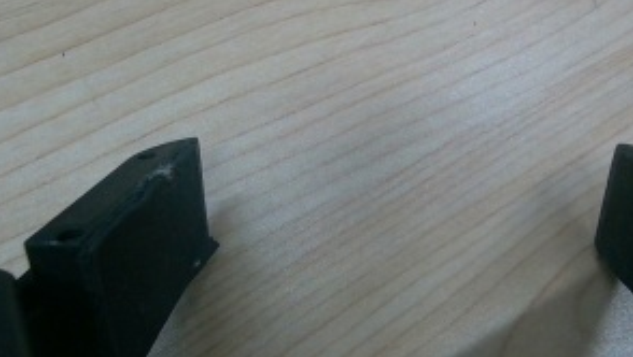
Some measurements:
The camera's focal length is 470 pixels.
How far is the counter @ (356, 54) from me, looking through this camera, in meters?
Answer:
Approximately 0.128 meters
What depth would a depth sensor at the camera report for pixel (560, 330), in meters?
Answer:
Approximately 0.099 meters
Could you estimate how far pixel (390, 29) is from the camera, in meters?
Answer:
Approximately 0.130 meters
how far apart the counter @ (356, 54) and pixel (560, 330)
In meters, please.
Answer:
Approximately 0.085 meters
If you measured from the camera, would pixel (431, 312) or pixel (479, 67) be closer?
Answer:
Pixel (431, 312)
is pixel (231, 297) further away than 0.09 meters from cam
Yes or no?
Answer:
Yes
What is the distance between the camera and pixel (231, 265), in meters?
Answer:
Approximately 0.110 meters
